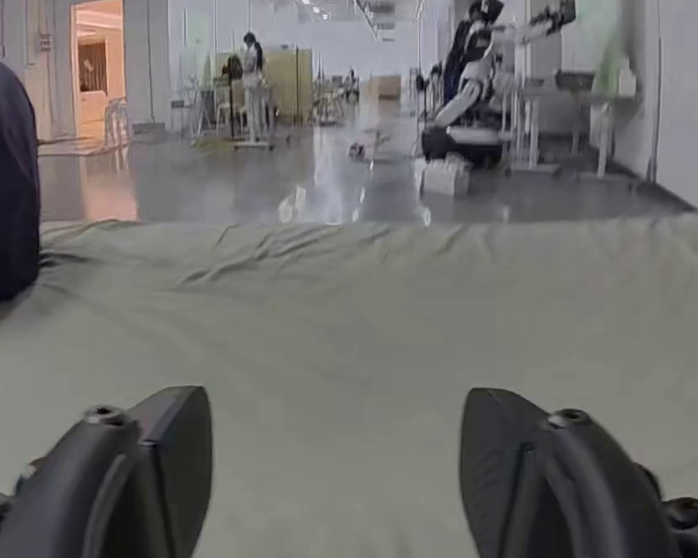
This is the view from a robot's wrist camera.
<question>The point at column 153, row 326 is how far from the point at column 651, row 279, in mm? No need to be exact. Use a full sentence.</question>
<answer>The estimated distance from the point at column 153, row 326 to the point at column 651, row 279 is 770 mm.</answer>
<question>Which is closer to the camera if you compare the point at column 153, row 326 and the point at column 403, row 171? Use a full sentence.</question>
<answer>For the point at column 153, row 326 versus the point at column 403, row 171, closer to the camera is the point at column 153, row 326.</answer>
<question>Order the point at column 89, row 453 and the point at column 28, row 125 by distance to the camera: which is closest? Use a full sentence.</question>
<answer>Of the point at column 89, row 453 and the point at column 28, row 125, nearest the camera position is the point at column 89, row 453.</answer>
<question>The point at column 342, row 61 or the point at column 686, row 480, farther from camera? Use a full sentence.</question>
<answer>In this photo, of the point at column 342, row 61 and the point at column 686, row 480, the more distant one is the point at column 342, row 61.</answer>
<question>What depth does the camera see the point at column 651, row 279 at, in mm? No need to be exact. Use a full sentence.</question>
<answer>The distance from the camera to the point at column 651, row 279 is 699 mm.</answer>
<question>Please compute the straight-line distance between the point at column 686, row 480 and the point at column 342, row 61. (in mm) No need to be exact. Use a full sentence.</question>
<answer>The point at column 686, row 480 and the point at column 342, row 61 are 7084 mm apart.</answer>
